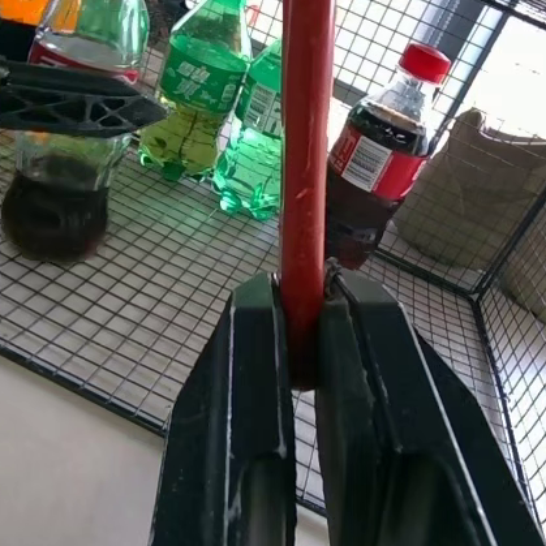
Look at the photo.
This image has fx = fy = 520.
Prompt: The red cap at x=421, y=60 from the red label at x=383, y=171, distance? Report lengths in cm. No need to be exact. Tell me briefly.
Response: distance from the red cap at x=421, y=60 to the red label at x=383, y=171 is roughly 7 centimetres

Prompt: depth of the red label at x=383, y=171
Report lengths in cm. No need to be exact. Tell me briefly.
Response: The camera sees the red label at x=383, y=171 at a depth of 33 centimetres.

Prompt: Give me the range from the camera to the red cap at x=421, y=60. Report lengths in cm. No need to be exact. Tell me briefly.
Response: In camera coordinates, the red cap at x=421, y=60 has a depth of 31 centimetres.

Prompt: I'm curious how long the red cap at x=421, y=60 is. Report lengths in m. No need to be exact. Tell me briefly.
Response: At its longest, the red cap at x=421, y=60 measures roughly 0.03 metres.

